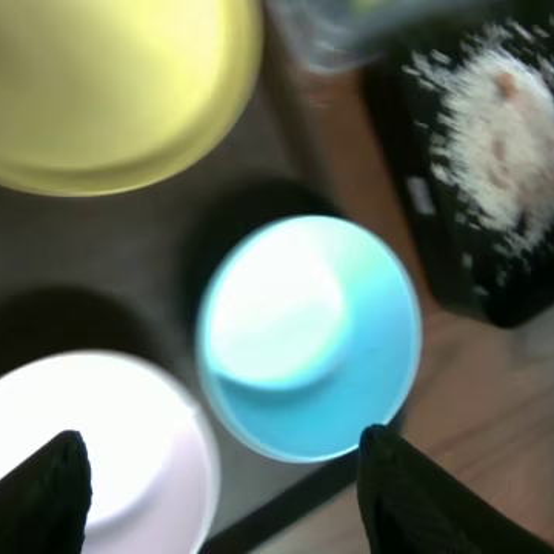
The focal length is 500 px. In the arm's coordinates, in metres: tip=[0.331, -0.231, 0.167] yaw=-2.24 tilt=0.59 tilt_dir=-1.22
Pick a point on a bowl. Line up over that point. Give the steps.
Bowl: at (308, 317)
Going straight down, the gripper lands at: (113, 367)
Gap right in the picture: about 0.113 m
Gap up in the picture: about 0.020 m
Picture right, in the arm's axes = (cos(yaw), sin(yaw)) = (cos(-2.24), sin(-2.24)) = (-0.620, -0.784)
Picture up, in the arm's axes = (-sin(yaw), cos(yaw)) = (0.784, -0.620)
Move = gap right * picture right + gap up * picture up = 0.113 * (-0.620, -0.784) + 0.020 * (0.784, -0.620) = (-0.054, -0.101) m
Target = tip + move = (0.331, -0.231) + (-0.054, -0.101) = (0.277, -0.332) m
Length of the move = sqrt((-0.054)^2 + (-0.101)^2) = 0.115 m
Lined up before moving (within 0.02 m)? 0.115 >= 0.02, so no
